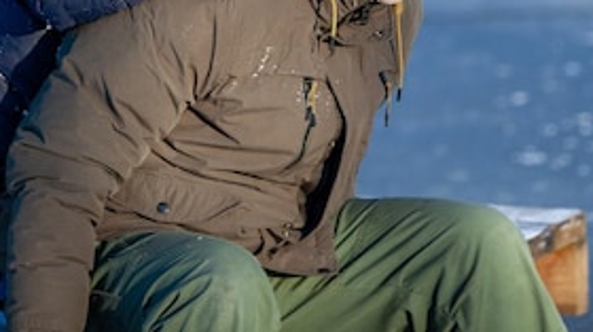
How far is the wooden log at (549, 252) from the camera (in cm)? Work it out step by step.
Edge pixels: (515, 205), (583, 314)
Real span ≈ 25.1 cm
Span in pixels = √((583 − 515)² + (314 − 205)²) = 128 px
Focal length ≈ 4730 px
Distance from the camera = focal length × real span / span in pixels = 4730 × 25.1 / 128 = 927.5 cm
